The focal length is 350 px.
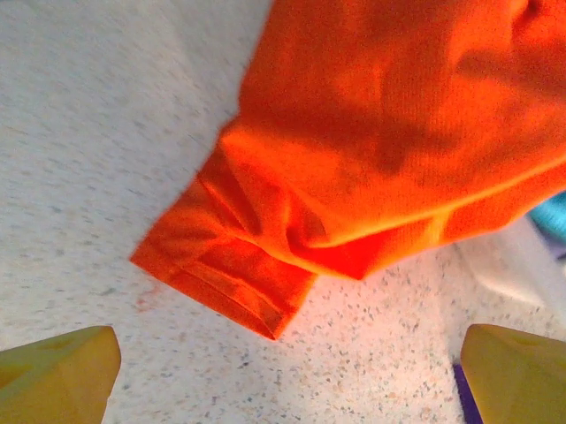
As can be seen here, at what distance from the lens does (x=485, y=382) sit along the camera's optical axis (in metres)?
0.08

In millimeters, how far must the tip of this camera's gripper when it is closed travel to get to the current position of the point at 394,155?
93

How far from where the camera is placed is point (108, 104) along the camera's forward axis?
27.6cm

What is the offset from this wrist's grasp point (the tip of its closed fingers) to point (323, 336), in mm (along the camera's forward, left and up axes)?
(128, -24, -43)

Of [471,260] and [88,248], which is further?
[88,248]

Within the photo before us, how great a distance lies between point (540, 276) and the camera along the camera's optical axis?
130 mm

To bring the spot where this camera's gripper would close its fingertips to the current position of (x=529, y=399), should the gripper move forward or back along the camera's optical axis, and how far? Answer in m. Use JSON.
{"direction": "back", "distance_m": 0.024}

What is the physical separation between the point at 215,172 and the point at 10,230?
15.3cm

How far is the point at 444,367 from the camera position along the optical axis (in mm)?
215

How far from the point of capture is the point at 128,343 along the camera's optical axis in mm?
220

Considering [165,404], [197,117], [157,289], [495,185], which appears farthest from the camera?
[197,117]

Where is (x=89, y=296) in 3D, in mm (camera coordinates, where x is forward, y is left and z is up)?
(229, 130, -54)

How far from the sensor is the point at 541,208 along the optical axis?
137 mm

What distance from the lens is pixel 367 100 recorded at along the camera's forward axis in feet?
0.51

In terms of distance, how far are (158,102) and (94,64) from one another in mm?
70

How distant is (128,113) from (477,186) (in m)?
0.25

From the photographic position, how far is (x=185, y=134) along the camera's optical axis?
0.877 feet

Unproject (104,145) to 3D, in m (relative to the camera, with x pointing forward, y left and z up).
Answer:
(0.264, 0.138, 0.054)

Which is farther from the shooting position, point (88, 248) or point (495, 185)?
point (88, 248)

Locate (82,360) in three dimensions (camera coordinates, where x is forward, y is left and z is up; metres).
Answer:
(0.080, 0.047, -0.034)

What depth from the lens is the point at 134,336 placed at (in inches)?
8.70

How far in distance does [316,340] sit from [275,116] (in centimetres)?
14.1

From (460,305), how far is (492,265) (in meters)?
0.05

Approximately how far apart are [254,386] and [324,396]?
4.3 cm

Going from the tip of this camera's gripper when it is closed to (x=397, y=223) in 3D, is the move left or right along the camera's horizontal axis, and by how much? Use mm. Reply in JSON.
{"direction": "right", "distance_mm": 49}

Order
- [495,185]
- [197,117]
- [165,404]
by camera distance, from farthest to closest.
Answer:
[197,117], [165,404], [495,185]
